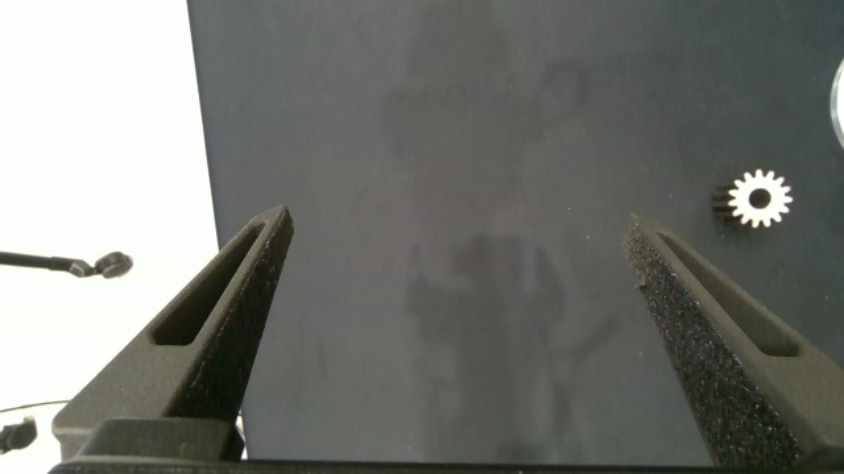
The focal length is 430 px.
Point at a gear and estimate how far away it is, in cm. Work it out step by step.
Pixel: (752, 202)
Endpoints: (747, 222), (760, 170)
Apparent size = √((760 − 747)² + (222 − 170)²) = 54 px
Physical size ≈ 4.0 cm
Depth = focal length × physical size / apparent size = 430 × 4.0 / 54 = 31.9 cm
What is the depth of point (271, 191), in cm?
40.1
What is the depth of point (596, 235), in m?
0.358
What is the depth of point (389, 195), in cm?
38.5
